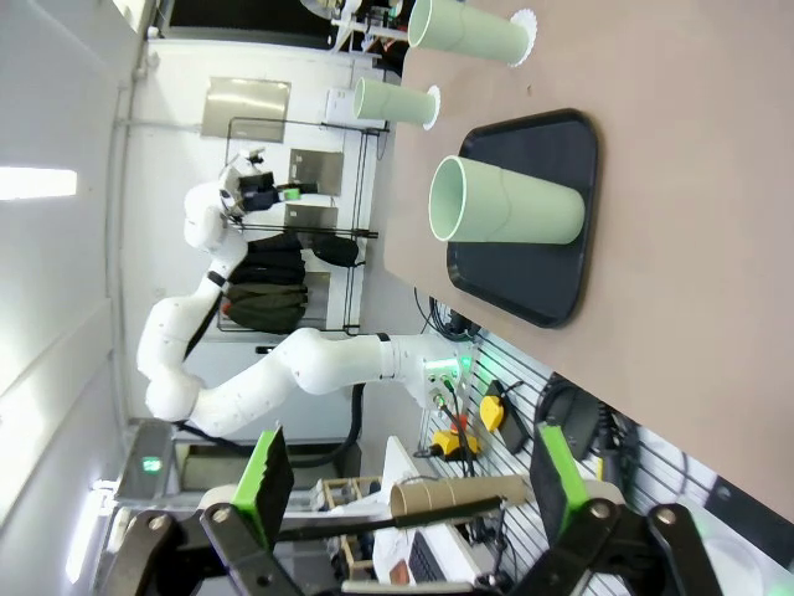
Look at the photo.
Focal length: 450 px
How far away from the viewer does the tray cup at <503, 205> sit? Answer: Around 42.4 centimetres
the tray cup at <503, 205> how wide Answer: Around 7.5 centimetres
